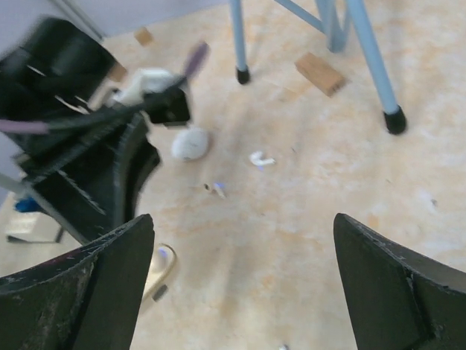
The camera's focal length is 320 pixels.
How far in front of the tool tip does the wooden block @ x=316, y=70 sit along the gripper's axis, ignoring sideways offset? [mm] 283
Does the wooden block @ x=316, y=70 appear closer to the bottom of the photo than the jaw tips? no
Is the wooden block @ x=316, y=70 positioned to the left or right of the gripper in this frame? right
